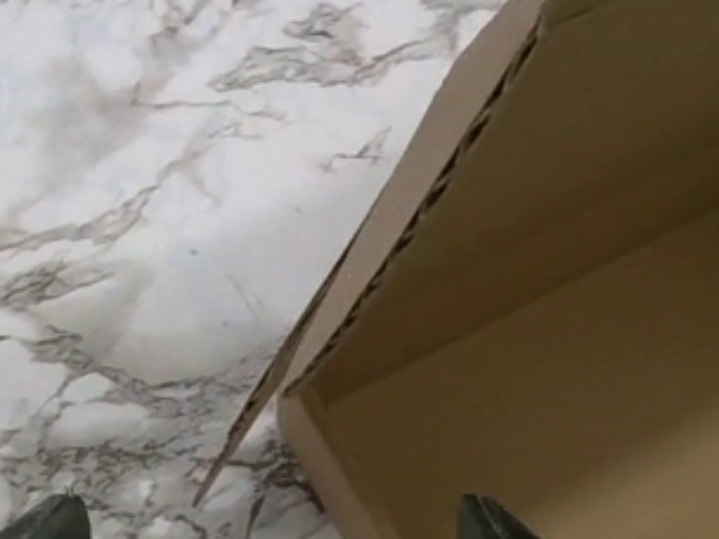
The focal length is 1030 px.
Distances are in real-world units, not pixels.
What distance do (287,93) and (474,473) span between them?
174mm

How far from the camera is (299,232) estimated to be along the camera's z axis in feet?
1.30

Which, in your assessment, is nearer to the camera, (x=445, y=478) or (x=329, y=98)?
(x=445, y=478)

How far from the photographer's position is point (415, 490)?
351mm

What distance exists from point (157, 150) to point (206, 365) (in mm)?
94

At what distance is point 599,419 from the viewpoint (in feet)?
1.21

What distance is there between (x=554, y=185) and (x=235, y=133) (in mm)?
167

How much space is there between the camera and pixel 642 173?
0.33 metres

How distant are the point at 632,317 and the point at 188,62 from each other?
0.20 m

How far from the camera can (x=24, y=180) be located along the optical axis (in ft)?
1.30

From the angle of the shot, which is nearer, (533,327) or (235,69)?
(533,327)

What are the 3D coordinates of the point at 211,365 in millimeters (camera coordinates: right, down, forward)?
(-54, 35, 369)

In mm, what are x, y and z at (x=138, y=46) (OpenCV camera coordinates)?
(-91, -91, 431)

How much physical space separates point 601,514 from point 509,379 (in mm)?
58

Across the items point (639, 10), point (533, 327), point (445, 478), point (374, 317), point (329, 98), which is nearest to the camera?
point (639, 10)

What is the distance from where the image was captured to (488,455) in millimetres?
360

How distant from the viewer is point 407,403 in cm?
36.5

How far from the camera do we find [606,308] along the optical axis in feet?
1.28

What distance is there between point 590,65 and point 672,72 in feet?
0.13

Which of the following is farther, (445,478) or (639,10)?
(445,478)

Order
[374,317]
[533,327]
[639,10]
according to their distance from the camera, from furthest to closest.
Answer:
[533,327]
[374,317]
[639,10]

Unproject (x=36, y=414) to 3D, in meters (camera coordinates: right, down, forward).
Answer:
(-0.114, 0.051, 0.354)

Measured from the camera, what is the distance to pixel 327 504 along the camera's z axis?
0.34m
